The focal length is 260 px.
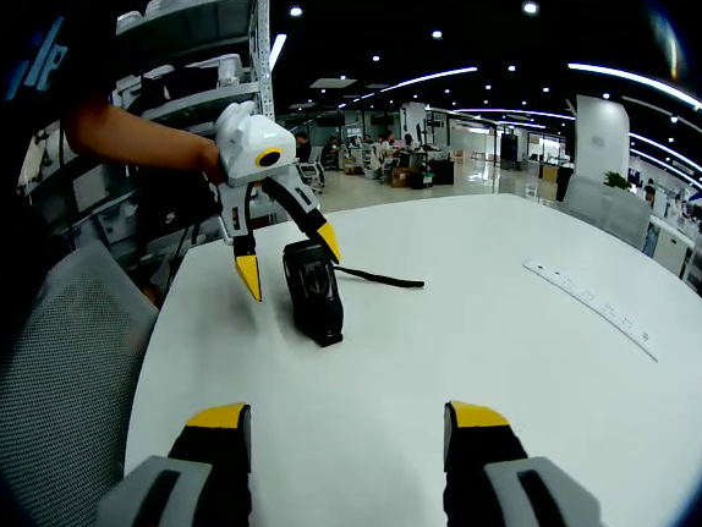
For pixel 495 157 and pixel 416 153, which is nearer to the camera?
pixel 416 153

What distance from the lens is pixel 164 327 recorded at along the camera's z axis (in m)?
0.285

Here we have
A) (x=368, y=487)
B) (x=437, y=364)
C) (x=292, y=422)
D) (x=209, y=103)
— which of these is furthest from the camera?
(x=209, y=103)

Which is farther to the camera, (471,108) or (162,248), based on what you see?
(471,108)

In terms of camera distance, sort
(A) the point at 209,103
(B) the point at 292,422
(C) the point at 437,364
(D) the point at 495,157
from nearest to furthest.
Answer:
(B) the point at 292,422, (C) the point at 437,364, (A) the point at 209,103, (D) the point at 495,157

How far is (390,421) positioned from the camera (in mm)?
171

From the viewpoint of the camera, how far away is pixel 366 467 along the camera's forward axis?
0.137 metres

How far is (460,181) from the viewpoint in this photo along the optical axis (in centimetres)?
439.4

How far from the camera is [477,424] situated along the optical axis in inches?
3.06

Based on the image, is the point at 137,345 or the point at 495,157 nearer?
the point at 137,345

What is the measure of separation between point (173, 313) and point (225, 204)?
195mm

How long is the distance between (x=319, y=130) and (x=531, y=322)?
6.268 metres

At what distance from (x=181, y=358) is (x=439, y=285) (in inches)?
13.39

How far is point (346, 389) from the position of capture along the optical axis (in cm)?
20.2

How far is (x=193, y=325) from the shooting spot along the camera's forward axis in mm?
287

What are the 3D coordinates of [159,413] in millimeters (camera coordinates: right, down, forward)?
(-184, 139, 164)

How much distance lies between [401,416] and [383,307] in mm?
146

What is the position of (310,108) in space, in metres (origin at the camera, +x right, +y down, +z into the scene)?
(-0.967, -3.773, 5.391)

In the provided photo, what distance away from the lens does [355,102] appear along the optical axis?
5.477 m

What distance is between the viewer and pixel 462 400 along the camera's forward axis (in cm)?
17.9

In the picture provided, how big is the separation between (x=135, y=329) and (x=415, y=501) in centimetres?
37.6

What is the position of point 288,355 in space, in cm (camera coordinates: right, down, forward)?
(-6.3, 9.1, 24.2)

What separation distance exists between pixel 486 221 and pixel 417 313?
16.54 inches
